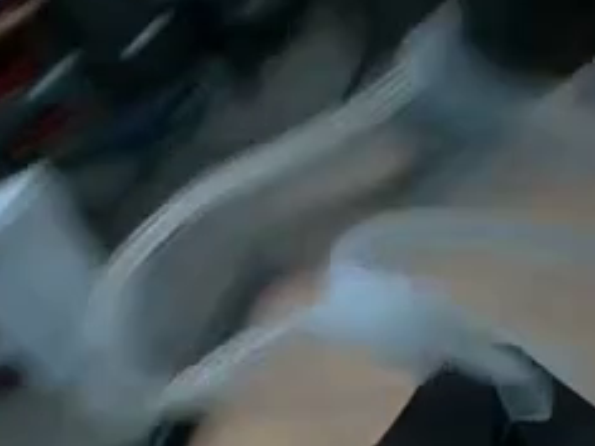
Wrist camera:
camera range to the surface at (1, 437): 2756mm.
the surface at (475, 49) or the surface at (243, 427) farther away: The surface at (243, 427).
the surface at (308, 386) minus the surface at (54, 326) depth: -2161mm.
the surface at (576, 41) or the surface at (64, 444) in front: The surface at (576, 41).
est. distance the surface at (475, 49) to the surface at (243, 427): 440mm.
